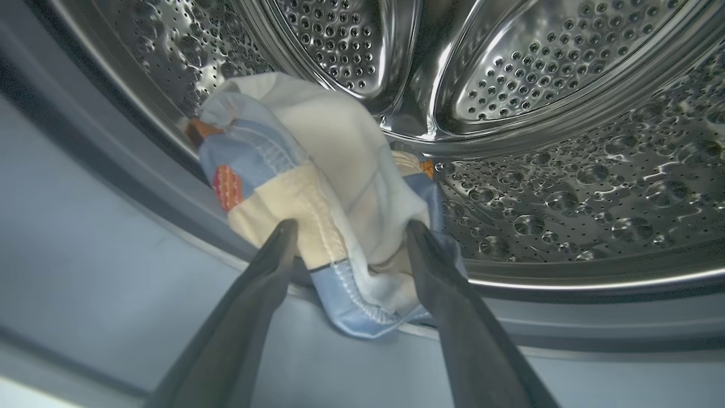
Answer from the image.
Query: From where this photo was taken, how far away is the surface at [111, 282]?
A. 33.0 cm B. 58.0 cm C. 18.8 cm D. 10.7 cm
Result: D
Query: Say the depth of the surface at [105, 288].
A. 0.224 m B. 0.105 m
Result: B
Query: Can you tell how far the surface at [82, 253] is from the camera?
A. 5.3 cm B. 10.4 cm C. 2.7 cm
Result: B
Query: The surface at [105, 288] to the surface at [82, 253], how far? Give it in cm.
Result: 1.6 cm
